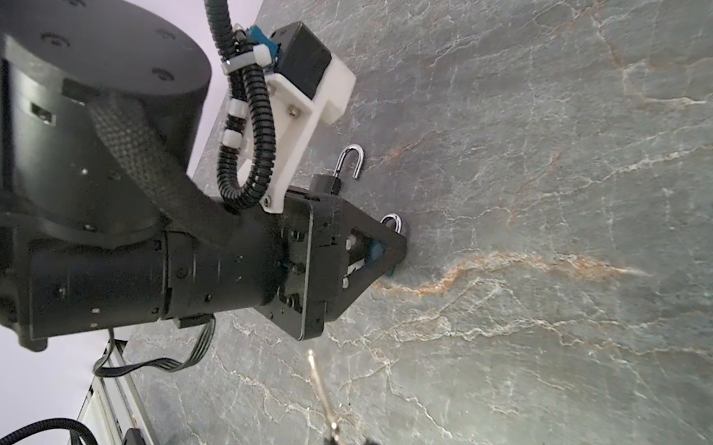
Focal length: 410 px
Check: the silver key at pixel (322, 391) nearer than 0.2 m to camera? No
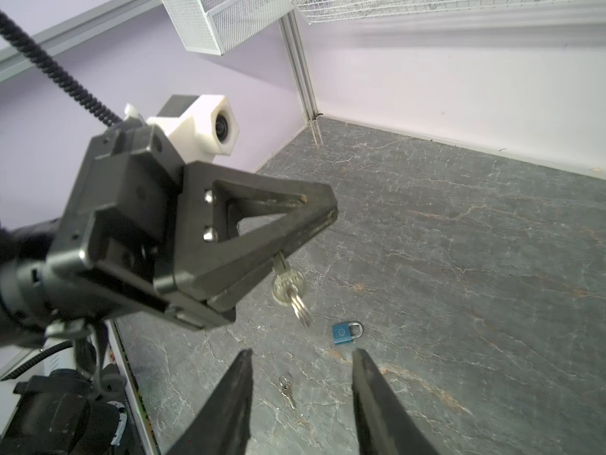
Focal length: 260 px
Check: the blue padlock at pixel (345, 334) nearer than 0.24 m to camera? No
